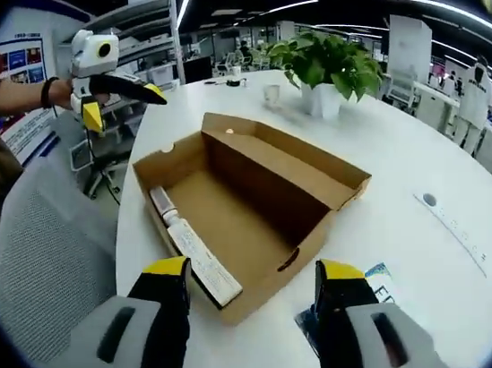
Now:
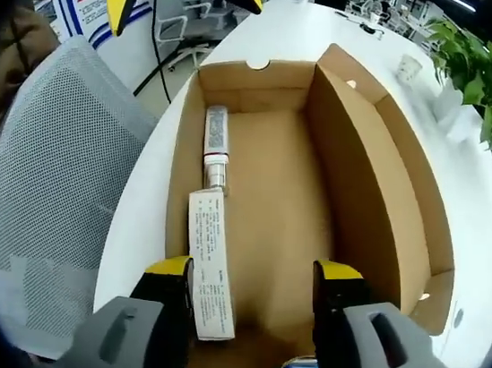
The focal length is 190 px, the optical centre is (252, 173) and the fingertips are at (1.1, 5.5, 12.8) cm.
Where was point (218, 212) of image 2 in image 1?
[188, 228]
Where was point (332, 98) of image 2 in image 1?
[219, 145]
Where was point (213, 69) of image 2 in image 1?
[142, 163]
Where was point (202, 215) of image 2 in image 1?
[179, 233]
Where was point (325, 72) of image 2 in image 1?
[209, 133]
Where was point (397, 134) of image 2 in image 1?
[276, 141]
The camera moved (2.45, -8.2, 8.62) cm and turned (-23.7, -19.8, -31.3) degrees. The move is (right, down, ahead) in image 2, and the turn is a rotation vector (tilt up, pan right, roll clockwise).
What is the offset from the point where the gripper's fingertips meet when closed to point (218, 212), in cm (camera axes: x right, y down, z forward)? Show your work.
In image 1: (188, 228)
Lens distortion: small
Corrected for the turn = (188, 228) rotated by (23.7, 19.8, 31.3) degrees = (257, 129)
Disparity in y = 129 - 212 = -83 px
Pixels from centre = 129 - 173 = -44 px
Depth = (focal length * move down - pixels from centre * move ahead) / disparity = (190 * (-8.2) - (-44) * 8.62) / (-83) = (-1558 - (-379.28)) / (-83) = -1178.72 / (-83) = 14.2 cm
Right of the camera = (x - centre x) * depth / focal length = (218 - 252) * 14.2 / 190 = -2.5 cm
Down from the camera = (y - centre y) * depth / focal length = (212 - 173) * 14.2 / 190 = 2.9 cm
Offset = (right, down, depth) - fingertips = (-2.5, 2.9, 14.2) - (1.1, 5.5, 12.8) = (-3.6, -2.6, 1.4) cm
Between the fingers? no
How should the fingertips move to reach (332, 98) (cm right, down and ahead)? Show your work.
In image 1: (219, 145)
Lens distortion: too large to triangulate
Depth ≈ 18.5 cm
Right of the camera ≈ 8.8 cm
Down from the camera ≈ -8.3 cm
Offset = (right, down, depth) - fingertips = (8.8, -8.3, 18.5) - (1.1, 5.5, 12.8) = (7.7, -13.8, 5.7) cm
Between the fingers? no
